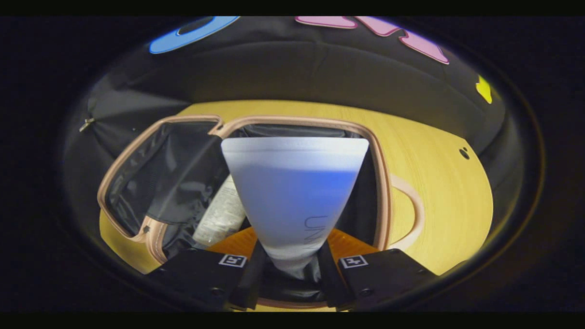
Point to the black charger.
I can't see the black charger here.
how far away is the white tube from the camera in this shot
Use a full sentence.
The white tube lies at roughly 60 millimeters from the camera.
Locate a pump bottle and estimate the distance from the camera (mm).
I don't see any pump bottle in this image.
